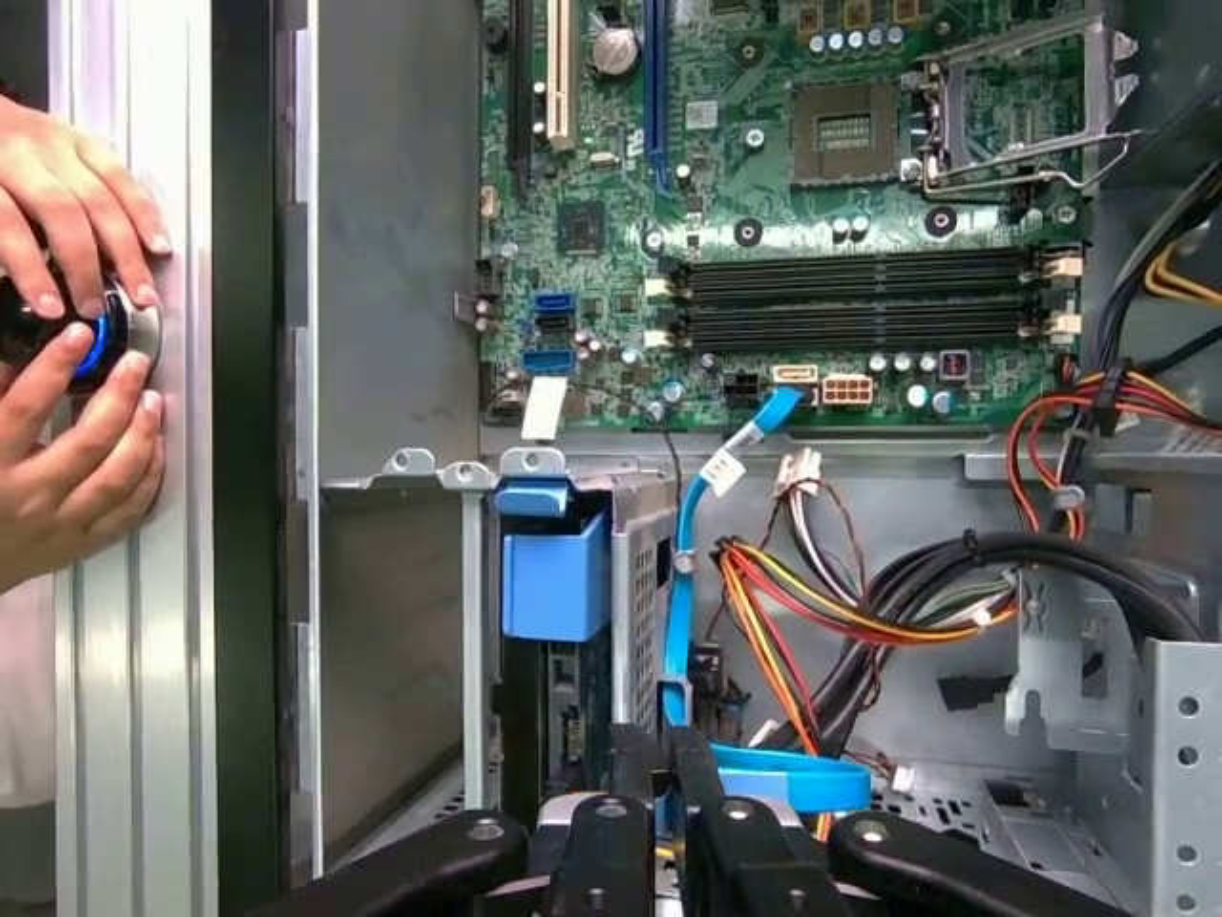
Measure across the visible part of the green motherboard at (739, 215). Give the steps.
Physical size ≈ 24.6 cm
Opposite edges: (482, 215), (1083, 215)
Apparent size = 1083 − 482 = 601 px
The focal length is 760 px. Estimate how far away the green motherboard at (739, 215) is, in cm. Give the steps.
Distance from the camera = focal length × physical size ÷ apparent size = 760 × 24.6 ÷ 601 = 31.1 cm
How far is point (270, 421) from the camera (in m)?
0.193
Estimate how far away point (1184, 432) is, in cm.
24.6
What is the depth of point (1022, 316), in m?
0.287
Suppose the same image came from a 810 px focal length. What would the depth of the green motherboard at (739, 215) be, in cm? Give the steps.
Distance from the camera = focal length × physical size ÷ apparent size = 810 × 24.6 ÷ 601 = 33.2 cm
